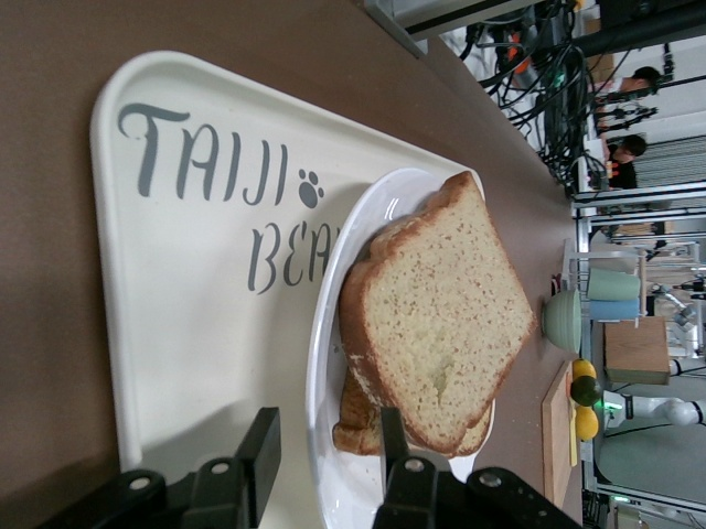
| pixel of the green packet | Not in view. |
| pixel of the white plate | column 364, row 215 |
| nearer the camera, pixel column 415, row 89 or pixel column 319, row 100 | Pixel column 319, row 100. |
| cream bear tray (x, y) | column 189, row 299 |
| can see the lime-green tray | Nope. |
